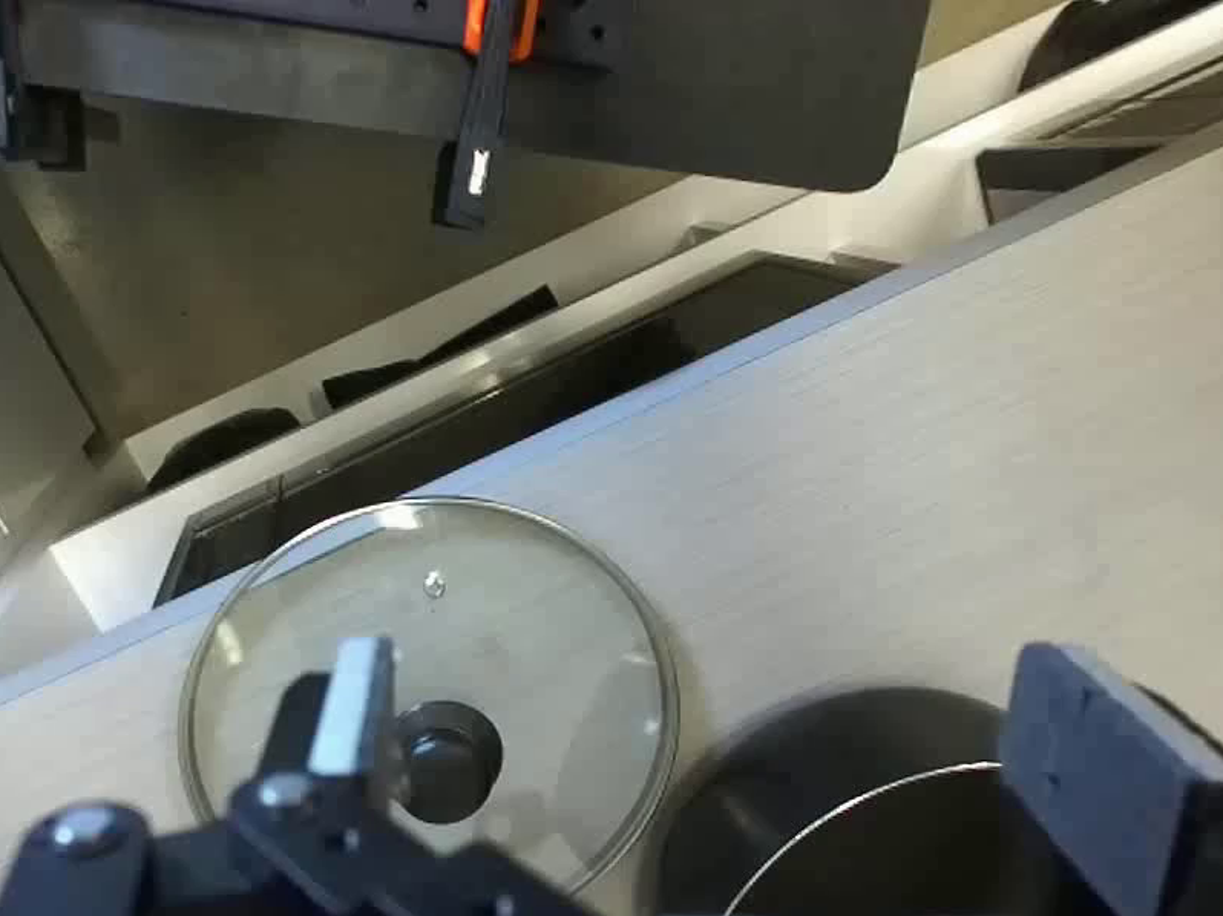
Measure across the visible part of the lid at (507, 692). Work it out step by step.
Physical size ≈ 23.8 cm
Edge pixels: (207, 632), (673, 725)
Size in pixels = √((673 - 207)² + (725 - 632)²) = 475 px
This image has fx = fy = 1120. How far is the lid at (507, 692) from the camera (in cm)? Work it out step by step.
Depth = focal length × physical size / size in pixels = 1120 × 23.8 / 475 = 56.1 cm
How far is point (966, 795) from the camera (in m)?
0.495
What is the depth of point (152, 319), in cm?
140.8
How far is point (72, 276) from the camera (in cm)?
138.6
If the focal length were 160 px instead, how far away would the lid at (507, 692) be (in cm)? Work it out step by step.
Depth = focal length × physical size / size in pixels = 160 × 23.8 / 475 = 8.0 cm
